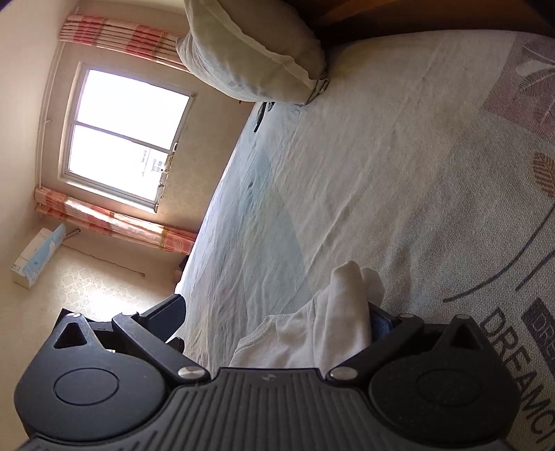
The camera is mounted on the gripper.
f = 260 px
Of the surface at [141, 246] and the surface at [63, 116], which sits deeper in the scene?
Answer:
surface at [141, 246]
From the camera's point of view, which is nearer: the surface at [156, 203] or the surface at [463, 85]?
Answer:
surface at [463, 85]
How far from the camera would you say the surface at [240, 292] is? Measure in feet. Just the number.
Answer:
1.6
